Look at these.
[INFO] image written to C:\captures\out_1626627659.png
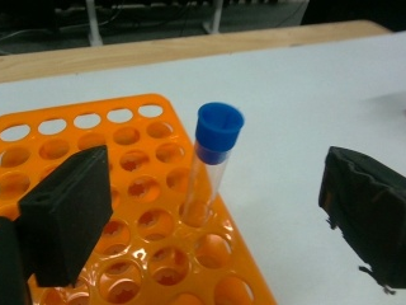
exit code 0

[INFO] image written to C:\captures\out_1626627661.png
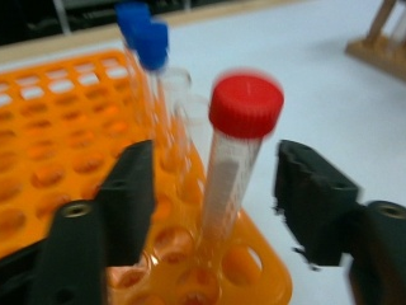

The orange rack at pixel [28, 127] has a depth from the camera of 17.8 cm.
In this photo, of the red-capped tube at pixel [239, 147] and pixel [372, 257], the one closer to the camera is pixel [372, 257].
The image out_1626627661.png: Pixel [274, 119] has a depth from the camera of 7.8 cm.
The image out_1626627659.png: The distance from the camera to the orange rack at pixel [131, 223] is 13.9 cm.
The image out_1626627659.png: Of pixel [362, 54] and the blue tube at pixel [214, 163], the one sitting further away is pixel [362, 54].
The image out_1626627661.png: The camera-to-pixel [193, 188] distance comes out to 15.0 cm.
